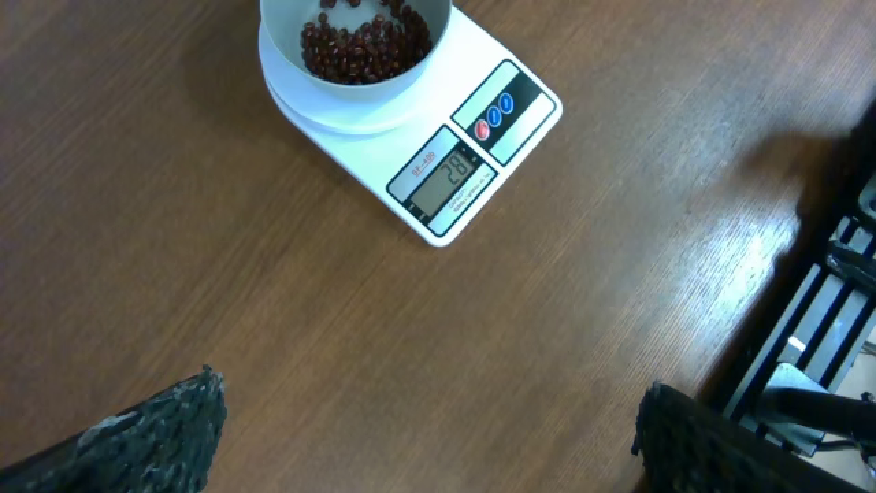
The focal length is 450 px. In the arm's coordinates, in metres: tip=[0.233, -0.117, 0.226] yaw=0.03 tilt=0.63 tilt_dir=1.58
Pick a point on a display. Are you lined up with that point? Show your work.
Display: pixel (448, 177)
Going straight down, the gripper lands at: (432, 348)
Offset right in the image ≈ 0.010 m
Offset up in the image ≈ 0.126 m
Image right, in the arm's axes = (cos(yaw), sin(yaw)) = (cos(0.03), sin(0.03)) = (1.000, 0.030)
Image up, in the arm's axes = (-sin(yaw), cos(yaw)) = (-0.030, 1.000)
Move = offset right × image right + offset up × image up = 0.010 × (1.000, 0.030) + 0.126 × (-0.030, 1.000) = (0.006, 0.126) m
Goal = tip + move = (0.233, -0.117) + (0.006, 0.126) = (0.239, 0.009) m
Distance to move = √(0.006² + 0.126²) = 0.126 m
Lined up (within 0.02 m)? 0.126 ≥ 0.02, so no
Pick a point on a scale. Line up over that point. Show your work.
Scale: pixel (433, 144)
Going straight down, the gripper lands at: (432, 348)
Offset right in the image ≈ -0.002 m
Offset up in the image ≈ 0.149 m
Image right, in the arm's axes = (cos(yaw), sin(yaw)) = (cos(0.03), sin(0.03)) = (1.000, 0.030)
Image up, in the arm's axes = (-sin(yaw), cos(yaw)) = (-0.030, 1.000)
Move = offset right × image right + offset up × image up = -0.002 × (1.000, 0.030) + 0.149 × (-0.030, 1.000) = (-0.006, 0.149) m
Goal = tip + move = (0.233, -0.117) + (-0.006, 0.149) = (0.227, 0.032) m
Distance to move = √((-0.006)² + 0.149²) = 0.149 m
Lined up to begin with (within 0.02 m)? 0.149 ≥ 0.02, so no
